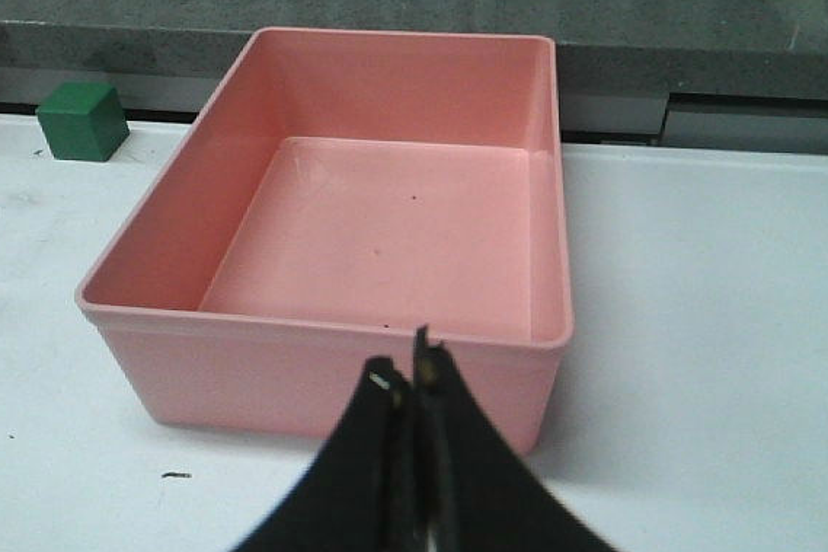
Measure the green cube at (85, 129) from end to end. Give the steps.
Physical size: about 7.4 cm
Edge pixels: (69, 81), (96, 160)
Size in pixels = sqrt((96 - 69)^2 + (160 - 81)^2) = 83 px
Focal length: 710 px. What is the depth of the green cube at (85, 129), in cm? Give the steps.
Distance from the camera = focal length * physical size / size in pixels = 710 * 7.4 / 83 = 63.3 cm
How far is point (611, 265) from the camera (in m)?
0.505
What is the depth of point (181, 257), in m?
0.453
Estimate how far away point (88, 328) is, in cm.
47.5
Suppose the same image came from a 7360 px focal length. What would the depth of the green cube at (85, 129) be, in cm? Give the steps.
Distance from the camera = focal length * physical size / size in pixels = 7360 * 7.4 / 83 = 656.2 cm
